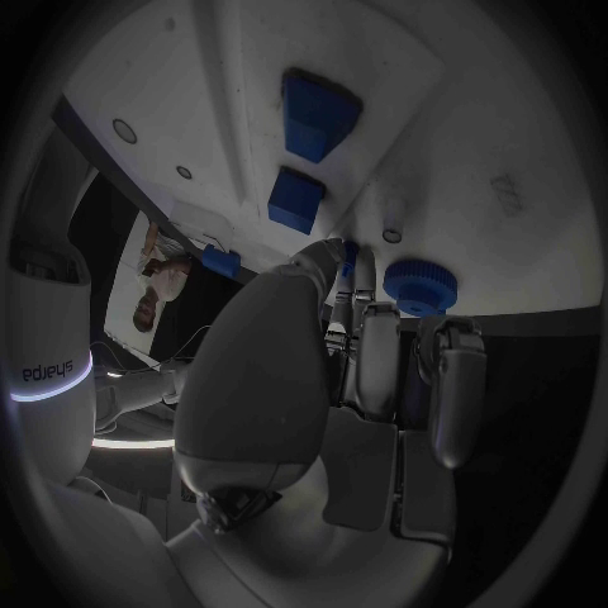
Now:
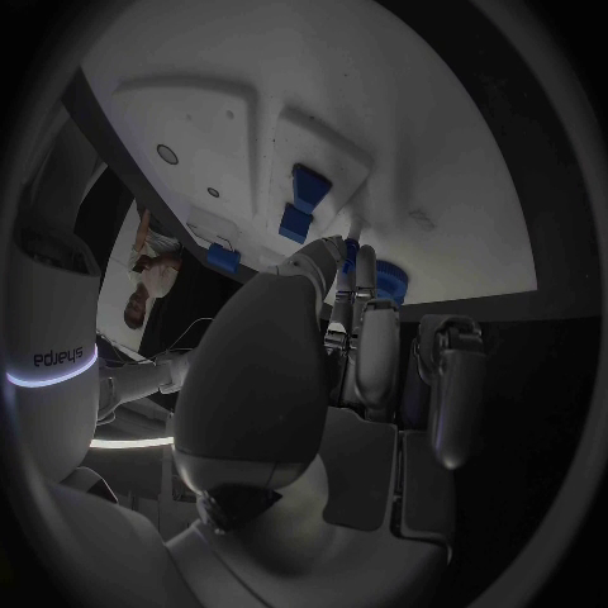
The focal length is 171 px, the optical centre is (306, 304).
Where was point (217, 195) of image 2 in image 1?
[189, 176]
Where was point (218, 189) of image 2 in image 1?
[188, 166]
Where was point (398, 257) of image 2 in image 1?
[450, 254]
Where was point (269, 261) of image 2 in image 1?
[270, 262]
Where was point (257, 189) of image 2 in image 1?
[238, 156]
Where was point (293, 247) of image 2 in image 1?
[294, 241]
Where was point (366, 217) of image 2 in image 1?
[413, 185]
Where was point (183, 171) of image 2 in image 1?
[147, 151]
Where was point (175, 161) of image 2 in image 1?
[134, 138]
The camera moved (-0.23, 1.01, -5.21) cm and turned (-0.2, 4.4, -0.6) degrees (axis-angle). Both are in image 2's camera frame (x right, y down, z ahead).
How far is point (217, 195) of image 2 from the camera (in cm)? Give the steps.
In image 1: (189, 176)
Lens distortion: too large to triangulate
Depth: about 13.5 cm
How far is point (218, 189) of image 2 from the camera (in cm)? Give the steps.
In image 1: (188, 166)
Lens distortion: too large to triangulate
Depth: about 12.6 cm
